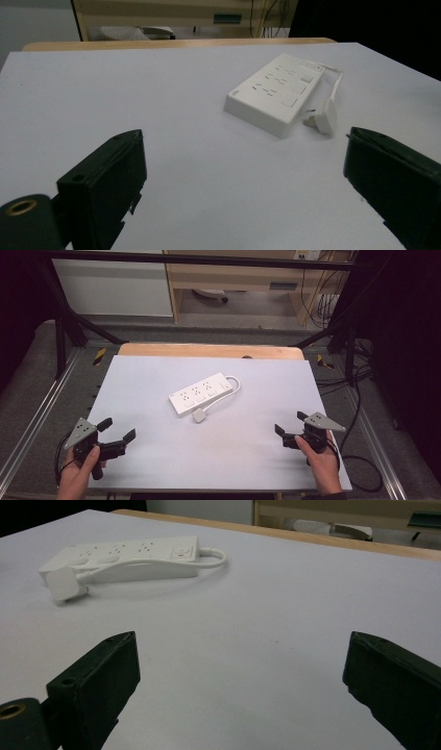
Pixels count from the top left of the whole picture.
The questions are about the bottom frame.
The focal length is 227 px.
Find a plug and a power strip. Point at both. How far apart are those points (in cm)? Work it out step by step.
Plug: pixel (65, 583), depth ≈ 26.8 cm
Power strip: pixel (125, 559), depth ≈ 28.8 cm
Offset across the image ≈ 7.3 cm
Depth offset = 28.8 - 26.8 = 2.0 cm
Total distance = sqrt(offset across the image^2 + depth offset^2) = sqrt(7.3^2 + 2.0^2) = 7.6 cm
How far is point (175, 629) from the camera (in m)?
0.231
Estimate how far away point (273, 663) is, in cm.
19.1
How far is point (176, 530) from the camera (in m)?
0.450
